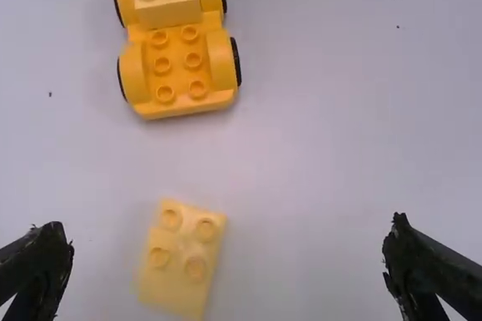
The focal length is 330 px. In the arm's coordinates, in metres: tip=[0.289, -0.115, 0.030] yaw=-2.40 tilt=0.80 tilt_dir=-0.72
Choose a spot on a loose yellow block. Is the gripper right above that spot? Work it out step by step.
Loose yellow block: pixel (178, 262)
Where the gripper would land: (239, 240)
Offset right in the image: about -0.025 m
Offset up in the image: about -0.010 m
Image right, in the arm's axes = (cos(yaw), sin(yaw)) = (cos(-2.40), sin(-2.40)) = (-0.737, -0.675)
Image up, in the arm's axes = (-sin(yaw), cos(yaw)) = (0.675, -0.737)
Move = offset right * image right + offset up * image up = -0.025 * (-0.737, -0.675) + (-0.010) * (0.675, -0.737) = (0.012, 0.024) m
New position = tip + move = (0.289, -0.115) + (0.012, 0.024) = (0.301, -0.091) m
Distance to move = sqrt(0.012^2 + 0.024^2) = 0.027 m
Lined up (within 0.02 m)? 0.027 >= 0.02, so no
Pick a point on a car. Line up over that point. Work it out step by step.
Car: pixel (221, 57)
Where the gripper would land: (239, 240)
Offset right in the image: about -0.005 m
Offset up in the image: about 0.082 m
Image right, in the arm's axes = (cos(yaw), sin(yaw)) = (cos(-2.40), sin(-2.40)) = (-0.737, -0.675)
Image up, in the arm's axes = (-sin(yaw), cos(yaw)) = (0.675, -0.737)
Move = offset right * image right + offset up * image up = -0.005 * (-0.737, -0.675) + 0.082 * (0.675, -0.737) = (0.059, -0.057) m
New position = tip + move = (0.289, -0.115) + (0.059, -0.057) = (0.348, -0.172) m
Distance to move = sqrt(0.059^2 + (-0.057)^2) = 0.082 m
Lined up before the move (within 0.02 m)? 0.082 >= 0.02, so no
